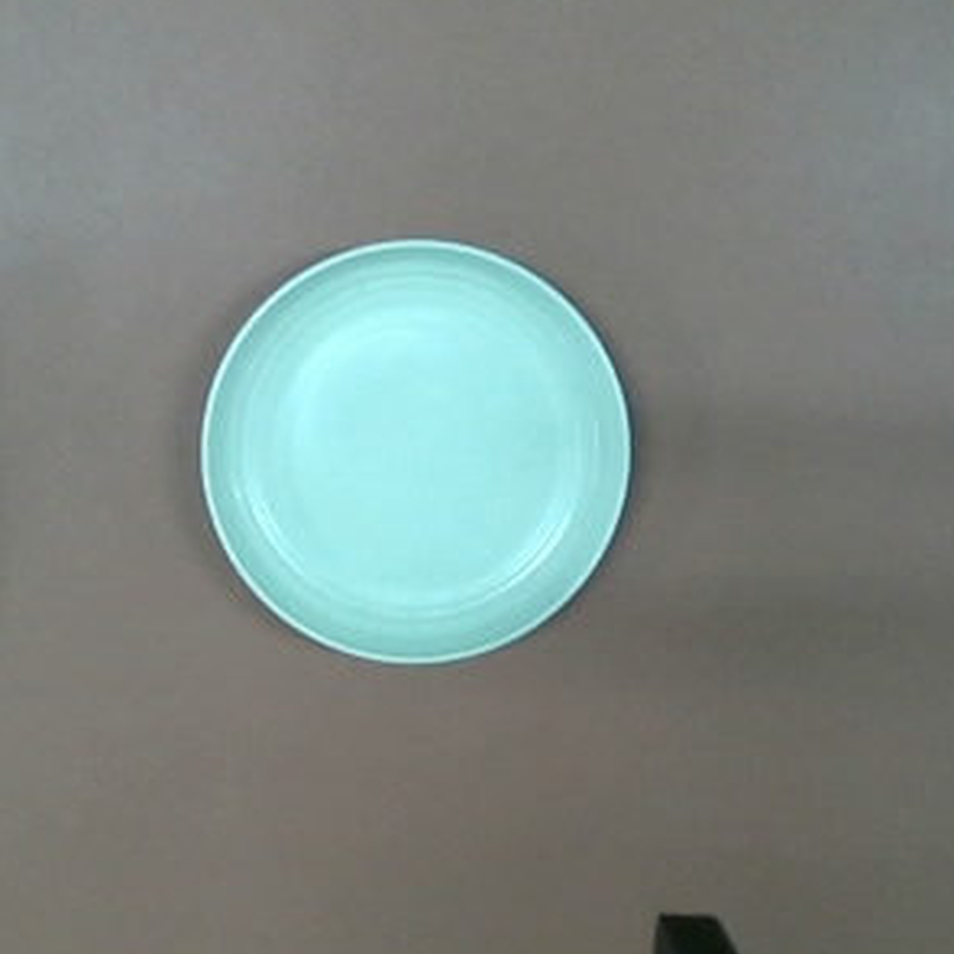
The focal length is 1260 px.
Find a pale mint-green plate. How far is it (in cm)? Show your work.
Location: (415, 418)
Edge pixels: (202, 451), (628, 451)
Size in the image = 628 − 202 = 426 px
Real size ≈ 19.9 cm
Depth = focal length × real size ÷ size in the image = 1260 × 19.9 ÷ 426 = 58.9 cm
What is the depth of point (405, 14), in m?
0.570
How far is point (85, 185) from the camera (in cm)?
58.7
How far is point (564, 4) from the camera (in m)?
0.568
